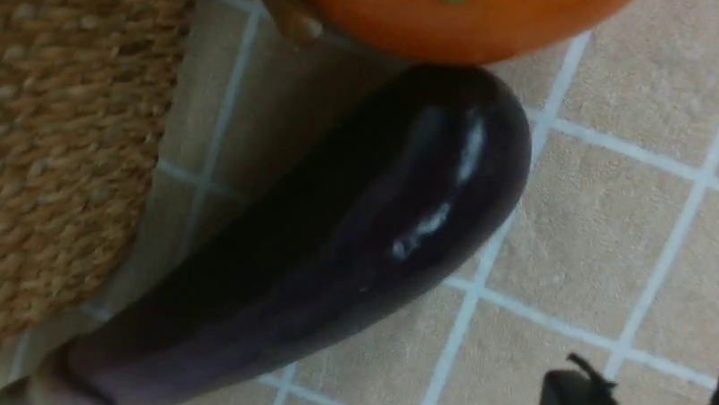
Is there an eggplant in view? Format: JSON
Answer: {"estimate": true}
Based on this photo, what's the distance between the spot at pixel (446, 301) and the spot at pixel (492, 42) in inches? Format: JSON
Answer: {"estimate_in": 3.4}
